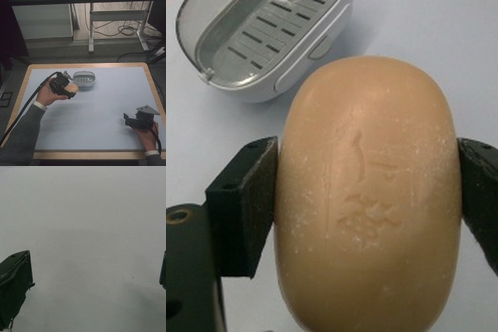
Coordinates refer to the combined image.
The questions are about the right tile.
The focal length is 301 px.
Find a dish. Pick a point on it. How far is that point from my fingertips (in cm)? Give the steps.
Where the fingertips would meet: pixel (360, 153), depth ~ 10.8 cm
Dish: pixel (262, 38), depth ~ 21.9 cm
Ahead = object depth - fingertip depth = 21.9 - 10.8 = 11.1 cm
Right of the fingertips ~ -6.7 cm
Down from the fingertips ~ -8.9 cm
Distance = sqrt(ahead**2 + right**2 + down**2) = sqrt(11.1**2 + (-6.7)**2 + (-8.9)**2) = 15.7 cm
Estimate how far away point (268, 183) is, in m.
0.092
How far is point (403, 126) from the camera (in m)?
0.089
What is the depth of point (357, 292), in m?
0.078
